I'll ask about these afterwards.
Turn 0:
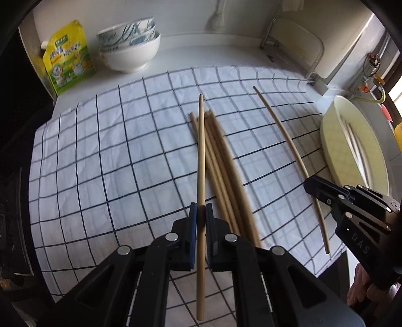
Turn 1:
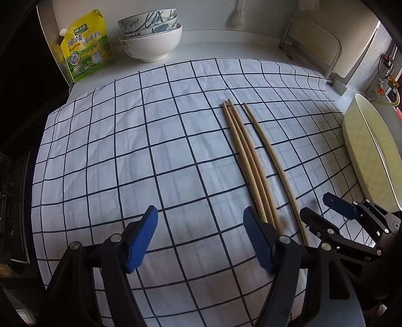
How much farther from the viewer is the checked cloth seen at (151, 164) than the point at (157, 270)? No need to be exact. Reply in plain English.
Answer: Depth difference is 5 cm.
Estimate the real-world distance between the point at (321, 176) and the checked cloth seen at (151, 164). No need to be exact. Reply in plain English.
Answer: Roughly 23 cm in a straight line.
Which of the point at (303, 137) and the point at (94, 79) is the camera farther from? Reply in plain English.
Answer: The point at (94, 79) sits farther back.
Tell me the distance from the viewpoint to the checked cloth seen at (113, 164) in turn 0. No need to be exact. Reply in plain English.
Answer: Maybe 19 cm.
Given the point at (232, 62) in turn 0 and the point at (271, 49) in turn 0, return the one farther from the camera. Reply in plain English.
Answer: I'd go with the point at (271, 49) in turn 0.
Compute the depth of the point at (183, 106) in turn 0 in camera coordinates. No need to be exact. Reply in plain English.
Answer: Somewhere near 24 cm.
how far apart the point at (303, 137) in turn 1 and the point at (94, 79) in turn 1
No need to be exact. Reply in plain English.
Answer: roughly 45 cm
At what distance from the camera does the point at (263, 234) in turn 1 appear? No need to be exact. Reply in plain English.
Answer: It's about 8 cm away.
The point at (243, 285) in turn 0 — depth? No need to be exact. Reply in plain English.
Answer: It's roughly 5 cm from the lens.
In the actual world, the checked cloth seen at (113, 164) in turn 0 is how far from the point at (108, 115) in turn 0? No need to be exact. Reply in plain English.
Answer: About 9 cm.
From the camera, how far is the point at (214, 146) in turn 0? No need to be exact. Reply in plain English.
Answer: Roughly 21 cm.
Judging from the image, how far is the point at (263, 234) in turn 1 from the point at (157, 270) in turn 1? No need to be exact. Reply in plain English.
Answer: About 11 cm.
